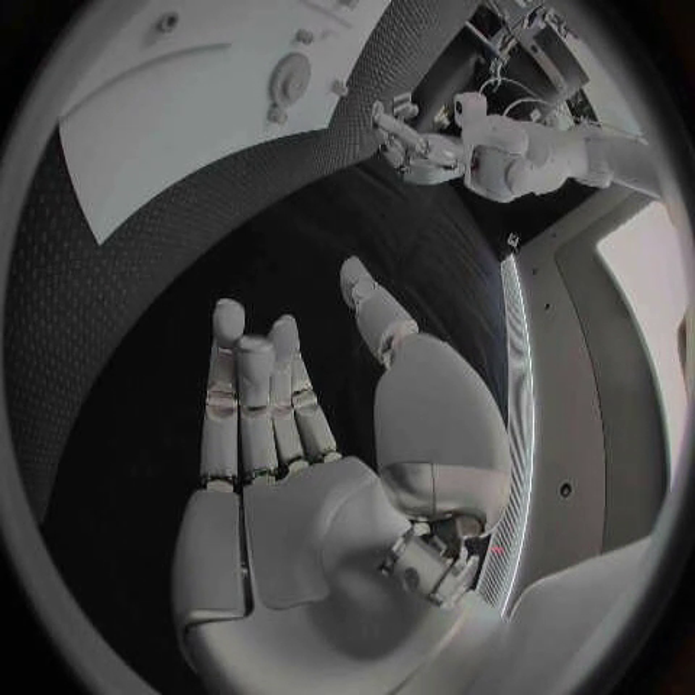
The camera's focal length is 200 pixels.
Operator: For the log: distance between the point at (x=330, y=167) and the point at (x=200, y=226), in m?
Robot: 0.378 m
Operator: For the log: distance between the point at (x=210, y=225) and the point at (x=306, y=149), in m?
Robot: 0.216 m
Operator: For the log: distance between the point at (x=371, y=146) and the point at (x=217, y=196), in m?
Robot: 0.589 m
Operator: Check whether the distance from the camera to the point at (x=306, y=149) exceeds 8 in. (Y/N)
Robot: Y
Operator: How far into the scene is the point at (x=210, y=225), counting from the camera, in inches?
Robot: 9.0 in
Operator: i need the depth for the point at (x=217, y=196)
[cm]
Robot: 20.4 cm
